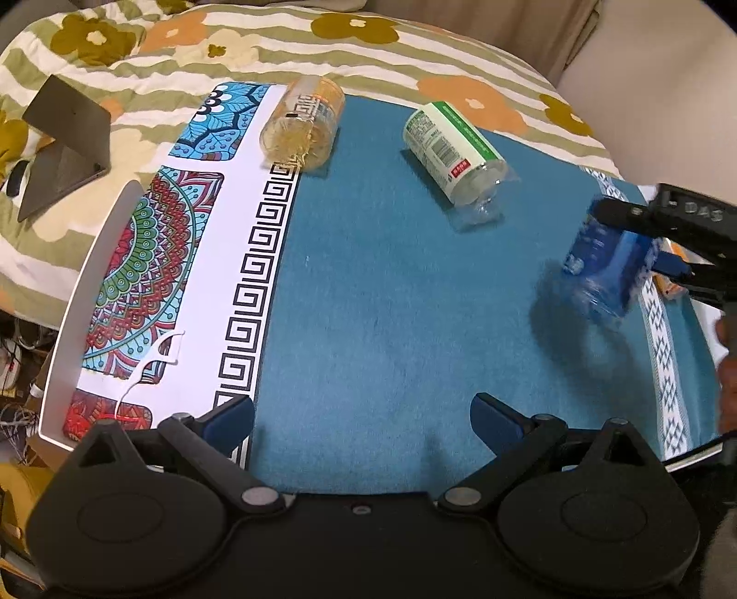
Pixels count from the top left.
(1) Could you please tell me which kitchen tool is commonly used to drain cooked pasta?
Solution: A colander
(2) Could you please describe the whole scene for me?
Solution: A blue surface with white, patterned borders lies in front of a striped, floral covering, with an amber-coloured container and a green and white one near its far side. At the right, a black gripper holds a blue container above the surface. Black gripper jaws fill the bottom of the view, and some cables are visible at the lower left.
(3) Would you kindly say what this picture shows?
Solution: A gripper's view of a patterned cloth-like surface with a few packaged containers on it, while another gripper at the right holds a blue one.
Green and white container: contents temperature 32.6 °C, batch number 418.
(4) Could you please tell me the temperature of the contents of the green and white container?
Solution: 32.6 °C
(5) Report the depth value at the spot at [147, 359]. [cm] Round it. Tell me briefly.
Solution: 19 centimetres, roughly.
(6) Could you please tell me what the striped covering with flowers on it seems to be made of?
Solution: Fabric
